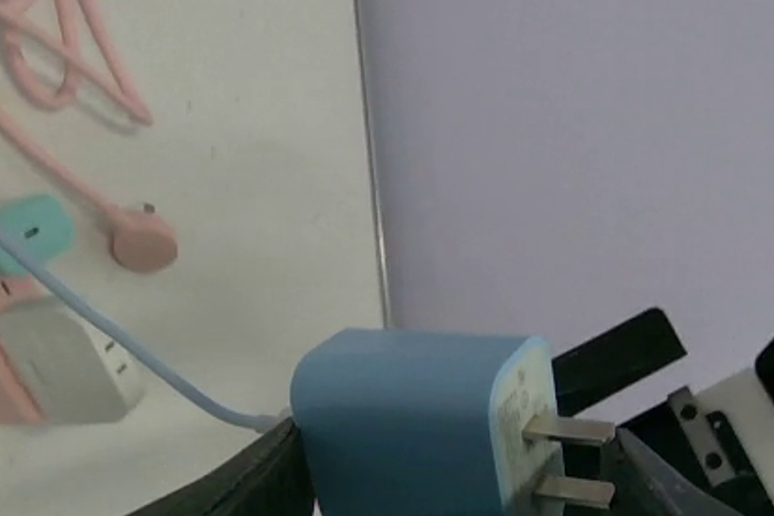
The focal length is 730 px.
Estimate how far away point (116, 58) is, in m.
0.457
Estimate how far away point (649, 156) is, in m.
0.795
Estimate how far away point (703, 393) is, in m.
0.277
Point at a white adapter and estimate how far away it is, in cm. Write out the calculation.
Location: (77, 374)
Opposite edges: (32, 301), (111, 421)
Size in the image = sqrt((111 - 32)^2 + (421 - 301)^2) = 144 px
Real size ≈ 6.7 cm
Distance = focal length * real size / size in the image = 730 * 6.7 / 144 = 34.0 cm
